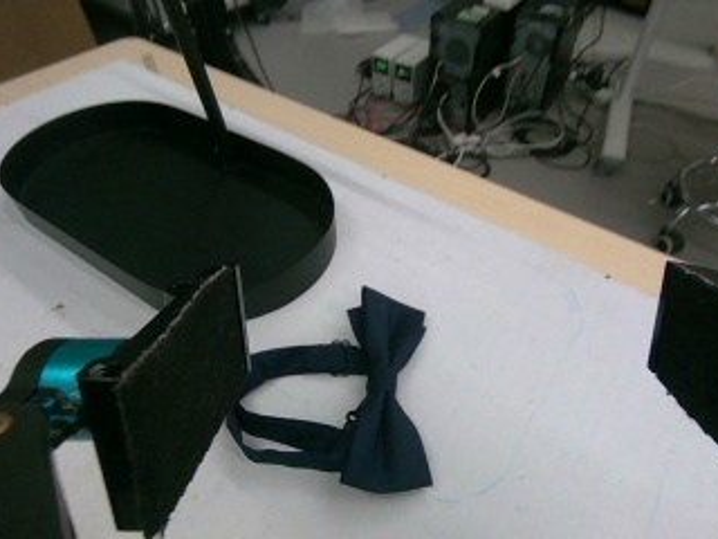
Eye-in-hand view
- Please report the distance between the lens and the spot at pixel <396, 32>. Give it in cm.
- Somewhere near 235.0 centimeters.
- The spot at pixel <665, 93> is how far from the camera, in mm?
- 1809 millimeters, roughly.
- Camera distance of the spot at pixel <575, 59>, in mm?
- I'd estimate 1863 millimeters.
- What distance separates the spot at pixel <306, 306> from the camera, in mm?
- It's about 334 millimeters away.
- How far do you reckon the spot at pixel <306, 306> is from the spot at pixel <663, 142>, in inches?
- Roughly 67.4 inches in a straight line.
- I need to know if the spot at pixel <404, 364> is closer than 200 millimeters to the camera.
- no
